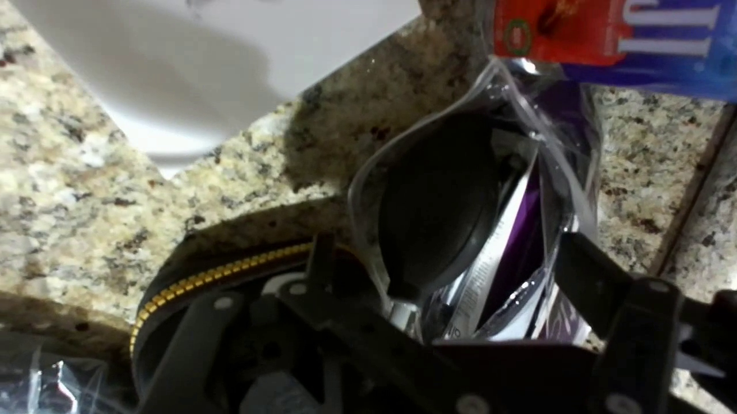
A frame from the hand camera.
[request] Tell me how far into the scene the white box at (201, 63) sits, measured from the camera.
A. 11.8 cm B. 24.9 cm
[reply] A
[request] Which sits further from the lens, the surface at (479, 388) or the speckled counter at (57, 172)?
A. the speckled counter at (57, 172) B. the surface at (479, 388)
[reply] A
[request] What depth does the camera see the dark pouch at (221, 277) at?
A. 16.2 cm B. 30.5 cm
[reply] A
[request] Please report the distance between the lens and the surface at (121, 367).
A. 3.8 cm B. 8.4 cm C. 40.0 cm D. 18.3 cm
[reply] D
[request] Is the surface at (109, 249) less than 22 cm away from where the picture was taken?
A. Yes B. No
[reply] A
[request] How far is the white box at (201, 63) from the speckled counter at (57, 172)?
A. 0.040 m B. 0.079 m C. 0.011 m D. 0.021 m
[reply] B
